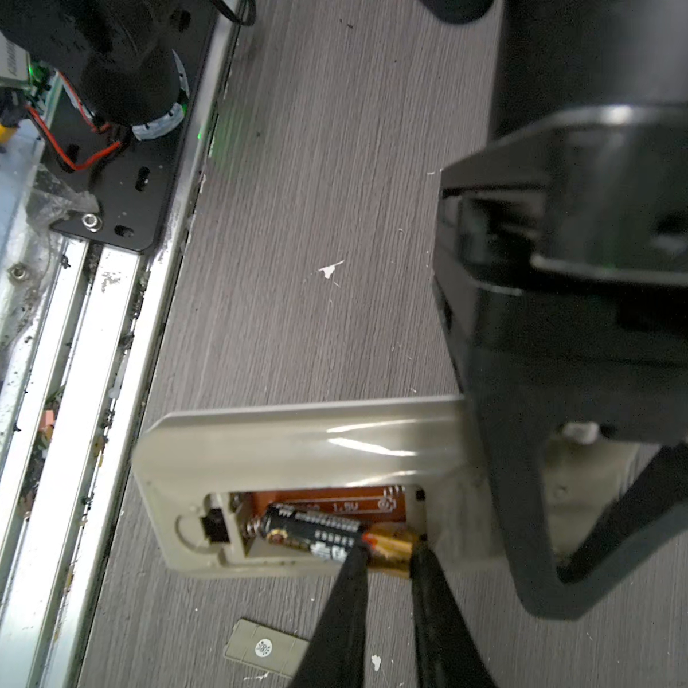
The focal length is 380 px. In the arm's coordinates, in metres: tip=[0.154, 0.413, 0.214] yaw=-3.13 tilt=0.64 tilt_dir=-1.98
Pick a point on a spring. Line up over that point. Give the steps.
Spring: pixel (255, 528)
Spot straight below the gripper: (387, 568)
Offset right in the image ≈ -0.031 m
Offset up in the image ≈ 0.006 m
Image right, in the arm's axes = (cos(yaw), sin(yaw)) = (cos(-3.13), sin(-3.13)) = (-1.000, -0.012)
Image up, in the arm's axes = (-sin(yaw), cos(yaw)) = (0.012, -1.000)
Move = offset right × image right + offset up × image up = -0.031 × (-1.000, -0.012) + 0.006 × (0.012, -1.000) = (0.031, -0.006) m
New position = tip + move = (0.154, 0.413) + (0.031, -0.006) = (0.185, 0.407) m
Distance to move = √(0.031² + (-0.006)²) = 0.032 m
Lined up already (within 0.02 m)? 0.032 ≥ 0.02, so no
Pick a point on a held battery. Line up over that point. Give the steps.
Held battery: pixel (312, 531)
Spot straight below the gripper: (387, 568)
Offset right in the image ≈ -0.017 m
Offset up in the image ≈ 0.007 m
Image right, in the arm's axes = (cos(yaw), sin(yaw)) = (cos(-3.13), sin(-3.13)) = (-1.000, -0.012)
Image up, in the arm's axes = (-sin(yaw), cos(yaw)) = (0.012, -1.000)
Move = offset right × image right + offset up × image up = -0.017 × (-1.000, -0.012) + 0.007 × (0.012, -1.000) = (0.017, -0.007) m
New position = tip + move = (0.154, 0.413) + (0.017, -0.007) = (0.171, 0.406) m
Distance to move = √(0.017² + (-0.007)²) = 0.018 m
Lined up already (within 0.02 m)? 0.018 < 0.02, so yes
